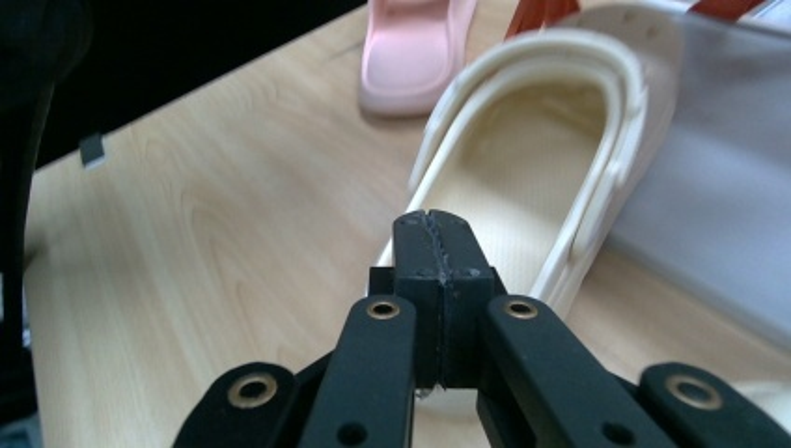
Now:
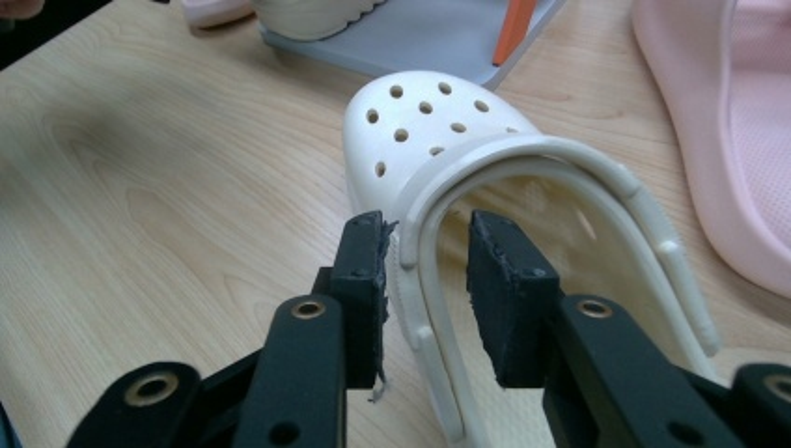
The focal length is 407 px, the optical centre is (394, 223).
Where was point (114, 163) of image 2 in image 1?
[263, 294]
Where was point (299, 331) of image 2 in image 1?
on the gripper
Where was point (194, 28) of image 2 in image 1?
[368, 114]
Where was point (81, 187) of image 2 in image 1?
[219, 321]
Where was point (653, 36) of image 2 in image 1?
out of view
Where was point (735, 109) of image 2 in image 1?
out of view
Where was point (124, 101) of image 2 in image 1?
[278, 197]
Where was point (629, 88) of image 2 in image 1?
out of view
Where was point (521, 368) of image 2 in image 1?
on the gripper
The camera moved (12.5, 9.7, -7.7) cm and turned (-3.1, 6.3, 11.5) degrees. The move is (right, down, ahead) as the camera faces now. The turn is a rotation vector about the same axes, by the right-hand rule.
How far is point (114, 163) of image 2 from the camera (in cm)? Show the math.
Match in image 1: (263, 294)
Lens distortion: small
Corrected for the turn = (263, 294) rotated by (3.1, -6.3, -11.5) degrees = (229, 304)
Parallax in y = 304 − 163 = 141 px
Pixels from centre = 304 − 223 = 81 px
Depth = (focal length × move down − pixels from centre × move ahead) ÷ parallax = (407 × 9.7 − 81 × (-7.7)) ÷ 141 = (3947.9 − (-623.7)) ÷ 141 = 4571.6 ÷ 141 = 32.4 cm
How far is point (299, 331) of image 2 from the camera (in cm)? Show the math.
Match in image 1: it moves with the camera, so can't triangulate
Estimated depth ≈ 6.6 cm
